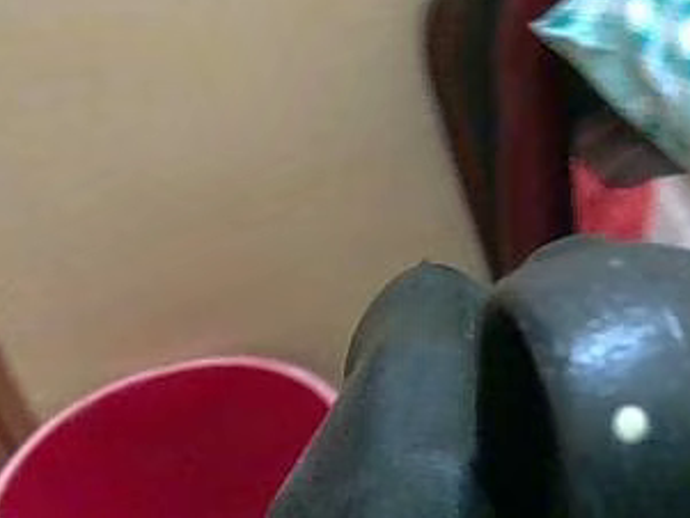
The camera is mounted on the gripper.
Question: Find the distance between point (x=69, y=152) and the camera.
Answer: About 29 inches

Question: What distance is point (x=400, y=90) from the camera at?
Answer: About 29 inches

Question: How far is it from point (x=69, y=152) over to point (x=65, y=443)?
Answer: About 10 inches

